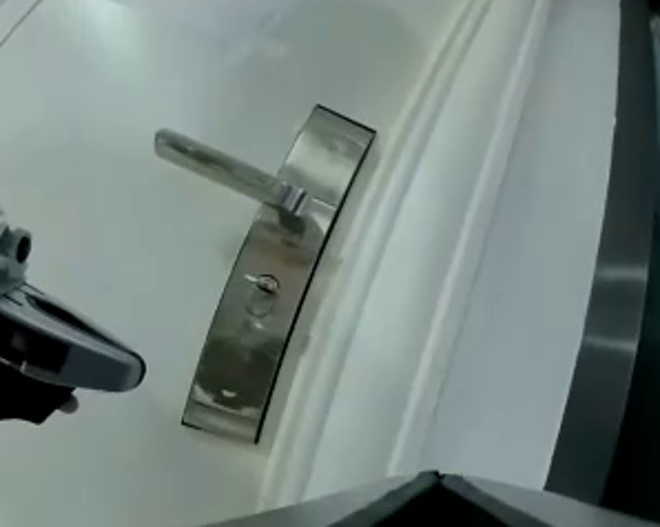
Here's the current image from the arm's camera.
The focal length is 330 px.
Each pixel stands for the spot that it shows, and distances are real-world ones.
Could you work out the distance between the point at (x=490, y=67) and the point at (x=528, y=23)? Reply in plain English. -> I get 13.8 cm.
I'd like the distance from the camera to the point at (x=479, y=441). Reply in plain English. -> It's about 26.1 cm away.
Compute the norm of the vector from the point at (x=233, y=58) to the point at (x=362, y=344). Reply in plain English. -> My estimate is 33.4 cm.
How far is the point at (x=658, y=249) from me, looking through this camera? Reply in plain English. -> It's roughly 26.1 cm from the lens.
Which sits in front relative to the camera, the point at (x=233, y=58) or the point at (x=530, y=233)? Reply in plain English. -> The point at (x=530, y=233) sits closer.
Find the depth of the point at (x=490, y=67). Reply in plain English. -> The point at (x=490, y=67) sits about 34.9 cm away.
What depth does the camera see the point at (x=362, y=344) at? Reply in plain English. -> The camera is 27.6 cm from the point at (x=362, y=344).
